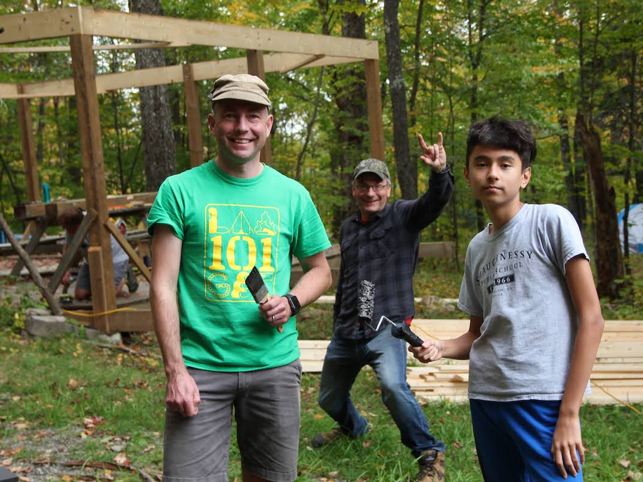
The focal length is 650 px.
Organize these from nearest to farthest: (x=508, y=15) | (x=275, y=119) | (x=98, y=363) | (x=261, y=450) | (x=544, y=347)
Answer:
(x=544, y=347), (x=261, y=450), (x=98, y=363), (x=508, y=15), (x=275, y=119)

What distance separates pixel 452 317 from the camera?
31.2 feet

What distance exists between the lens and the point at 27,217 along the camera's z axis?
1071cm

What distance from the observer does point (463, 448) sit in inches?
191

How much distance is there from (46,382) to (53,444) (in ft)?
4.68

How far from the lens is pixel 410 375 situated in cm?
640

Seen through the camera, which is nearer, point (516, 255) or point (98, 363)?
point (516, 255)

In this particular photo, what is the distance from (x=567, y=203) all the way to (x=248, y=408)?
2242 cm

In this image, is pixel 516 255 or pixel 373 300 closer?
pixel 516 255

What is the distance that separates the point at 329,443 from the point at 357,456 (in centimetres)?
25

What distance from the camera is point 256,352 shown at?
260cm

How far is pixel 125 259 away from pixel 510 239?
774 cm

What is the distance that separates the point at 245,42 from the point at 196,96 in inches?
84.8

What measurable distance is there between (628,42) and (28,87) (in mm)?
11244

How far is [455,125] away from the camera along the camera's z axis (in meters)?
16.7

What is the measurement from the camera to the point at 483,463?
8.04ft

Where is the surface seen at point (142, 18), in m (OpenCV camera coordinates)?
(-2.12, -2.63, 7.68)

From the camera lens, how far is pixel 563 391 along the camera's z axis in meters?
2.18

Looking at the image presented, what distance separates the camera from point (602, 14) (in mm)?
12174

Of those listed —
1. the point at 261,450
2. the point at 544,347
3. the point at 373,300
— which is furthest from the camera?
the point at 373,300

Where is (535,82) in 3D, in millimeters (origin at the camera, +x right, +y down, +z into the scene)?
(4788, -3540, 14436)

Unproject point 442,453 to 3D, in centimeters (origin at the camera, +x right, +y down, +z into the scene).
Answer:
(80, 142, 430)

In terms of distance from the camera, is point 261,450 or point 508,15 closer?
point 261,450
